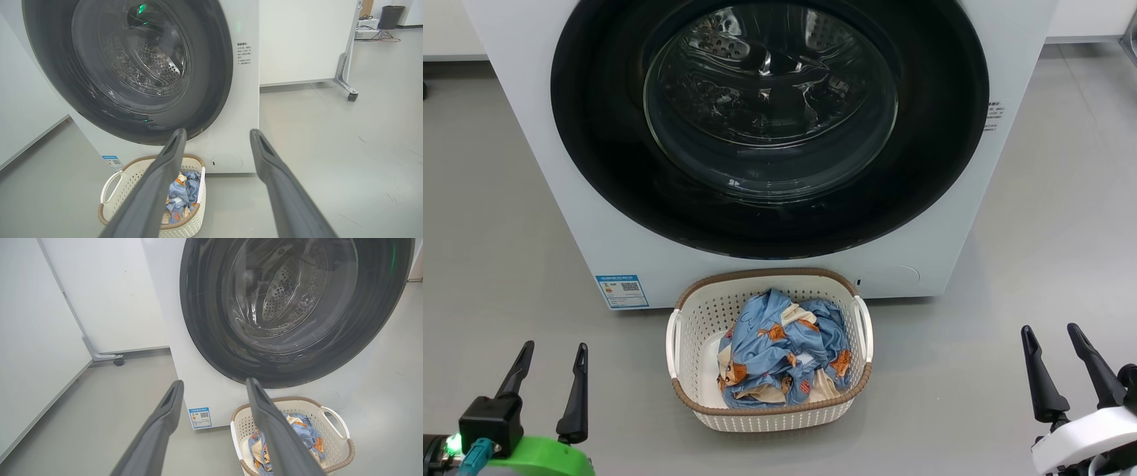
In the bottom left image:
Could you estimate how far the door near column 204, row 337 is from the camera? Round it.
~38 cm.
Judge whether the spot at column 96, row 467 lies more than 100 cm away from the camera. Yes or no?
No.
Give me the direct distance from the spot at column 392, row 288 to the door near column 204, row 337. Round it.
~42 cm.
The spot at column 61, row 273 is further than the spot at column 36, row 342 by how much? Round it.
~11 cm.
What's the straight distance from the spot at column 222, row 335 over to the spot at column 36, row 342? Round it.
~82 cm.
Check which of the spot at column 192, row 275 and the spot at column 131, row 461 is farther from the camera.
The spot at column 192, row 275.
How much distance lies between the spot at column 192, row 275 and the spot at column 96, row 467, point to point? Round it.
~67 cm.
